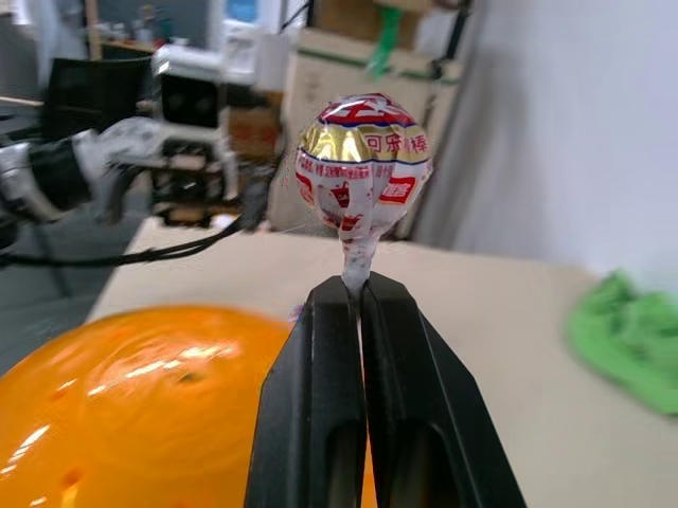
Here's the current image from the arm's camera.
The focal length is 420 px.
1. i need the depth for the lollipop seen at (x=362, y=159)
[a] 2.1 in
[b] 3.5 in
[b]
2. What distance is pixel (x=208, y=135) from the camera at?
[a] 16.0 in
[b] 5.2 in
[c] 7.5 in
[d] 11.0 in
[d]
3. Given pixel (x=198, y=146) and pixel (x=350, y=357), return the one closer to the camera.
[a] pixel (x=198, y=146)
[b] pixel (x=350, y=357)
[b]
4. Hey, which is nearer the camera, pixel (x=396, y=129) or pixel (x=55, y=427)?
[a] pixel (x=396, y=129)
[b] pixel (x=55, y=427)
[a]
